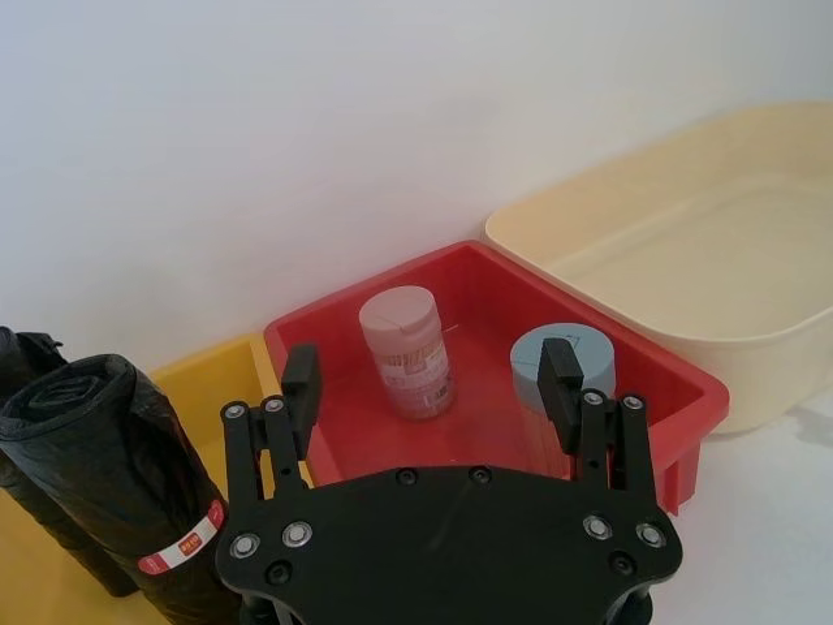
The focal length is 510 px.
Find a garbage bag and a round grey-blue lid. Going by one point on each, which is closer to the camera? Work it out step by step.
Garbage bag: at (94, 432), depth ≈ 16.4 cm
Round grey-blue lid: at (591, 345), depth ≈ 25.5 cm
Compare the depths: 16.4 < 25.5
Answer: garbage bag
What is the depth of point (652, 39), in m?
0.452
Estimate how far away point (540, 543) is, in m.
0.098
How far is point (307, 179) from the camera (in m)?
0.370
